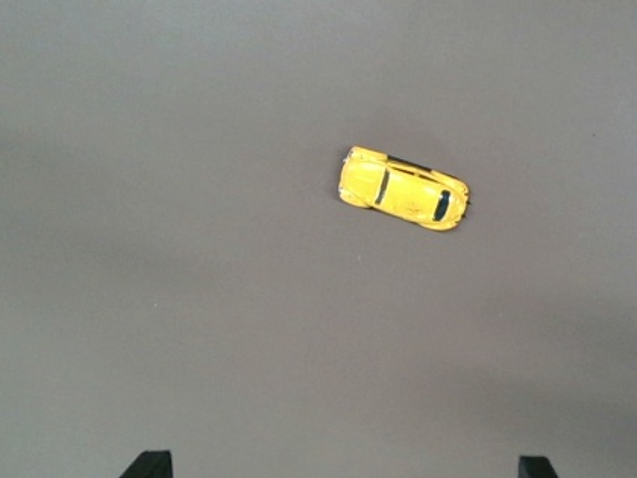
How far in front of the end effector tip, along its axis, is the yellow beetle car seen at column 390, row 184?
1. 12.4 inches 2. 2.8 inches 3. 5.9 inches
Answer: 1
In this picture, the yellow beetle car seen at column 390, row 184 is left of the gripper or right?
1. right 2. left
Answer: 1
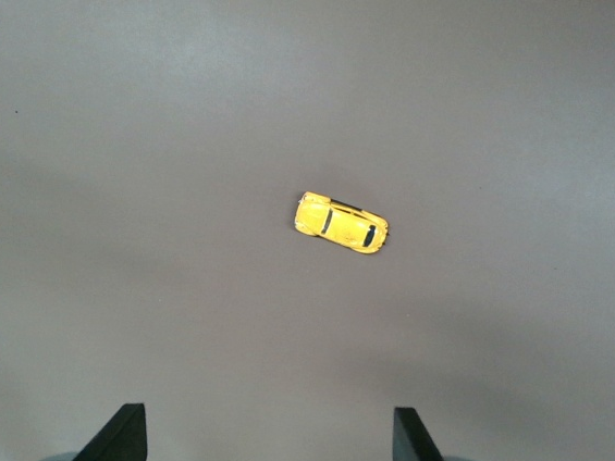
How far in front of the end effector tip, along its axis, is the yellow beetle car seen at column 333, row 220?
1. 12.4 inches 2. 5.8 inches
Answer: 1
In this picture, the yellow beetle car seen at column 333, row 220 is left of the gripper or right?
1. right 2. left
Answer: 1
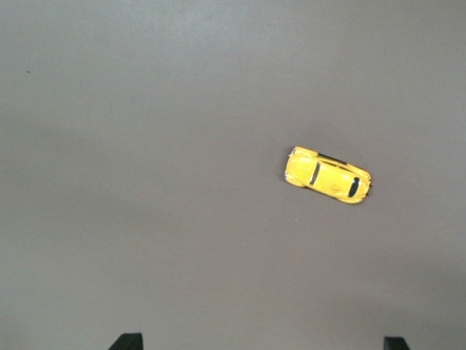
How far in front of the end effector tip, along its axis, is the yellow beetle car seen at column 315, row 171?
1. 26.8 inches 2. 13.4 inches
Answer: 2
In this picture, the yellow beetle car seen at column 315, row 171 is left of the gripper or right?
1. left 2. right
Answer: 2
